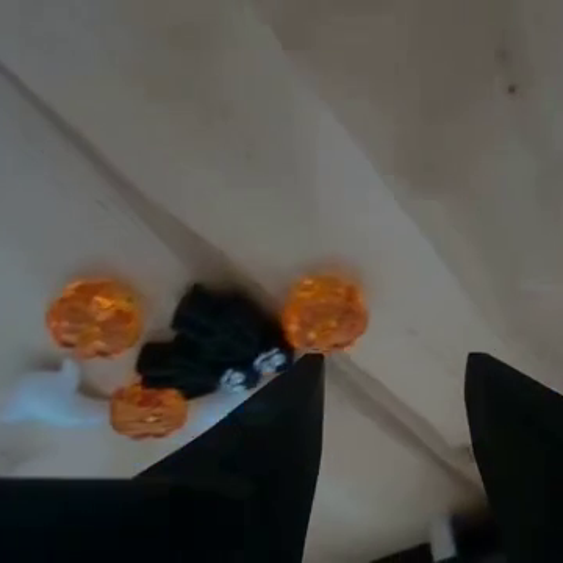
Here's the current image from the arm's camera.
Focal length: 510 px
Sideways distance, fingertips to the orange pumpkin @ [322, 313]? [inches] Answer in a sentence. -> Measured sideways from the fingers, the position of the orange pumpkin @ [322, 313] is 0.7 inches to the left.
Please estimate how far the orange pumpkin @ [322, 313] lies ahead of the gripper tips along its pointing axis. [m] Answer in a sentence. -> The approach depth from the fingertips to the orange pumpkin @ [322, 313] is about 0.026 meters.
